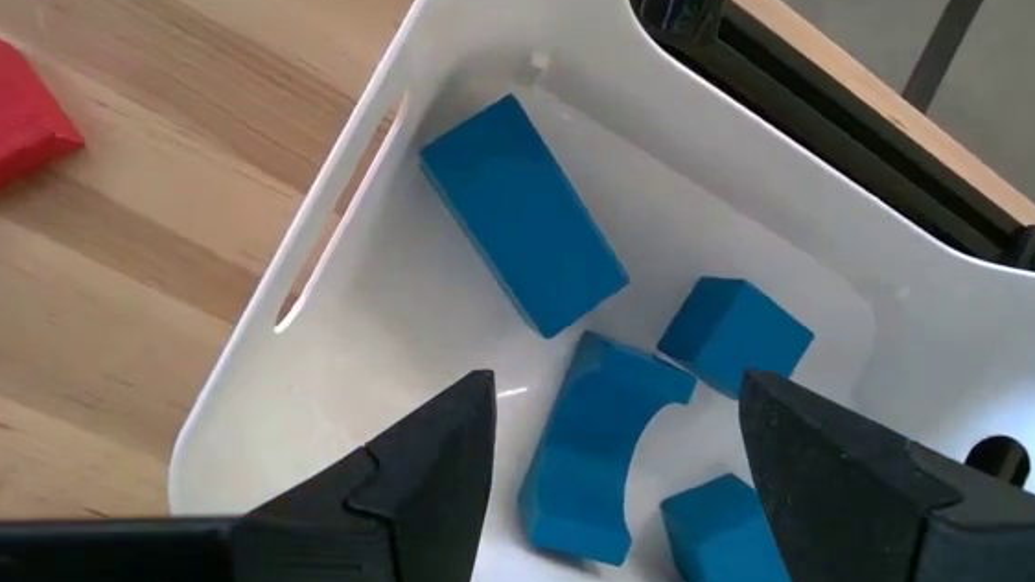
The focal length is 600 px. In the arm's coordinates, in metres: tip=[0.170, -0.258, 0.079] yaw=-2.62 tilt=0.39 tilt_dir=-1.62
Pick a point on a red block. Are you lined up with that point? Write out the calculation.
Red block: at (13, 113)
Going straight down, the gripper lands at: (540, 339)
Gap right in the picture ≈ -0.138 m
Gap up in the picture ≈ 0.062 m
Picture right, in the arm's axes = (cos(yaw), sin(yaw)) = (cos(-2.62), sin(-2.62)) = (-0.867, -0.498)
Picture up, in the arm's axes = (-sin(yaw), cos(yaw)) = (0.498, -0.867)
Move = gap right × picture right + gap up × picture up = -0.138 × (-0.867, -0.498) + 0.062 × (0.498, -0.867) = (0.151, 0.015) m
New position = tip + move = (0.170, -0.258) + (0.151, 0.015) = (0.321, -0.243) m
Length of the move = √(0.151² + 0.015²) = 0.152 m
Lined up (within 0.02 m)? 0.152 ≥ 0.02, so no
